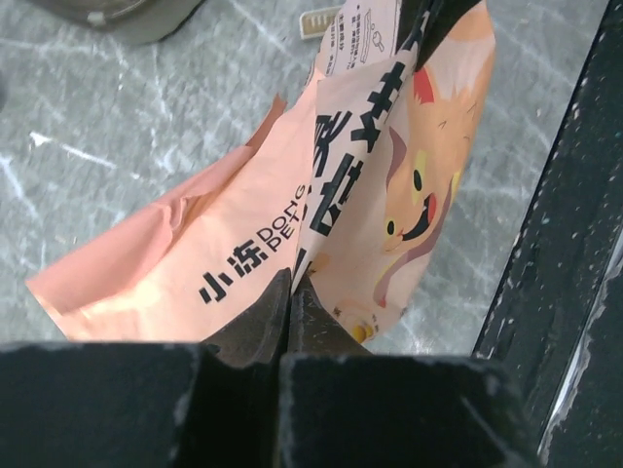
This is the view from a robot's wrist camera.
Find the distance between point (158, 31) and the camera. (Unit: inches) Round it. Return JSON. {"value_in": 13}
Along the viewing direction, how far away is point (235, 64) in inches? Round it. Return JSON. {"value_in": 13}
Point (257, 277) — depth in inches? Round it. Return JSON. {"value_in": 6}
Given point (343, 276) and point (514, 398), return the one closer to the camera. Return JSON. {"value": "point (514, 398)"}
